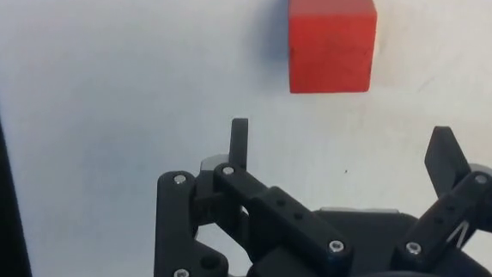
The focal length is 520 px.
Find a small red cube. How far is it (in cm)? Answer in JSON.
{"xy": [331, 23], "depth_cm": 29.4}
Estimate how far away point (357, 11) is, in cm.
29.3
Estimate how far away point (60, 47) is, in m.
0.358
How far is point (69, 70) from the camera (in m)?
0.369
